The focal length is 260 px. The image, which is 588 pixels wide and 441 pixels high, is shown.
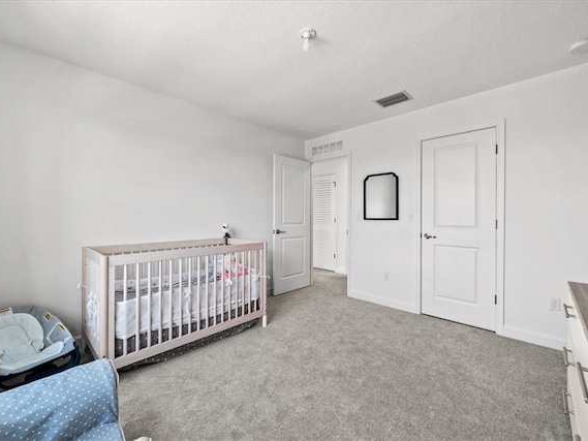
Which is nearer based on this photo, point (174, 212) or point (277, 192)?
point (174, 212)

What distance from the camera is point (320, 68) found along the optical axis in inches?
82.6

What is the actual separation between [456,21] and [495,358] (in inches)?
92.3

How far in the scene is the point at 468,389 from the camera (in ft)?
5.20

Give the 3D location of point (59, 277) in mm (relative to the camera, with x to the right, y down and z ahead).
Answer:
(-1824, 444, 2178)

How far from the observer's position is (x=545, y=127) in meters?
2.07

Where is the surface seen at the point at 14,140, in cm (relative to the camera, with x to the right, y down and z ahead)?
(-198, -57, 201)

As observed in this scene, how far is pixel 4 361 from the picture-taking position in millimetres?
1683

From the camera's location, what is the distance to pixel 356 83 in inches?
91.1

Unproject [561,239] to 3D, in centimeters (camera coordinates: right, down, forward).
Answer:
(216, 15, 201)

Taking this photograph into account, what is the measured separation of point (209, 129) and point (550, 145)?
127 inches

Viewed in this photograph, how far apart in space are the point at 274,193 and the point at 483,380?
112 inches

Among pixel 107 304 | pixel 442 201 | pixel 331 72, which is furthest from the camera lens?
pixel 442 201

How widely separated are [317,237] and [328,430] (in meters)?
4.27

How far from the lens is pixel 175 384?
174 cm

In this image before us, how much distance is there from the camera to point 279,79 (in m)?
2.29

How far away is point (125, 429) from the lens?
1.39 metres

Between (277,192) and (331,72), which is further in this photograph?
(277,192)

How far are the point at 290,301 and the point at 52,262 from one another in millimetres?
2312

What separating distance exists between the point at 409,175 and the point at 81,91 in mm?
3162

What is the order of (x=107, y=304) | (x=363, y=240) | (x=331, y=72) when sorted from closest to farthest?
(x=107, y=304)
(x=331, y=72)
(x=363, y=240)

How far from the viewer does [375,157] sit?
3243 mm

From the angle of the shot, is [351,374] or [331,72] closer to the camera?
[351,374]
